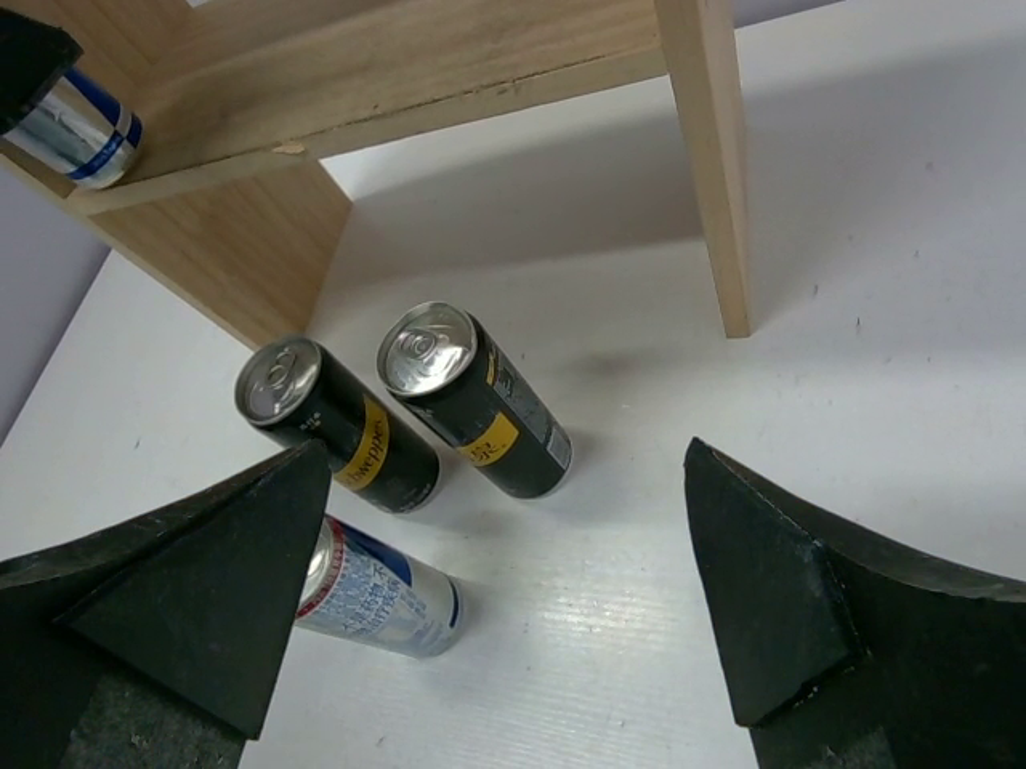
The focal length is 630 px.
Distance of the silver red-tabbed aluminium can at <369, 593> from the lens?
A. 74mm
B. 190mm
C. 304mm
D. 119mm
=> C.
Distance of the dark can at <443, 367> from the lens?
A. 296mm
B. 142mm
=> A.
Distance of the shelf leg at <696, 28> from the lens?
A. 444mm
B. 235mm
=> B.
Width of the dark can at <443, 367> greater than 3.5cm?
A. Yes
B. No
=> A.
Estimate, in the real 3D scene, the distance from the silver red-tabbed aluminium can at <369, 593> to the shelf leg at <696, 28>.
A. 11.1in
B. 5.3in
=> A.
